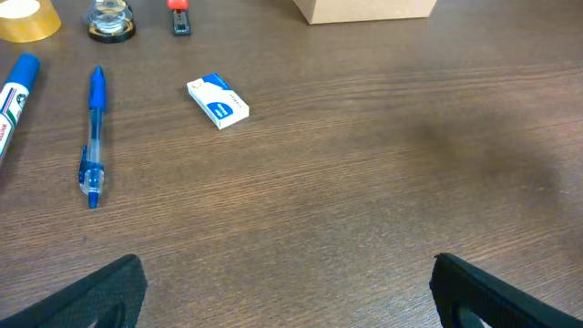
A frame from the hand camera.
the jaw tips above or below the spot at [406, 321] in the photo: above
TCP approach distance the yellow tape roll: 0.23 m
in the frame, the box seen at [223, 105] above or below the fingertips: above
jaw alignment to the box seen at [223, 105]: 0.06 m left, 0.01 m up
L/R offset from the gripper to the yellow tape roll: 0.25 m left
